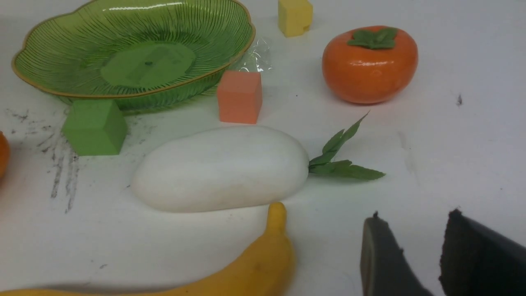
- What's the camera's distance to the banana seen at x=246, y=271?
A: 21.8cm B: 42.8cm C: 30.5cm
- A
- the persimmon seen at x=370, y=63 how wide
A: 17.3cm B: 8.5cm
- B
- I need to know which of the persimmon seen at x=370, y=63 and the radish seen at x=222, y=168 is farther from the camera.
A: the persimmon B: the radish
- A
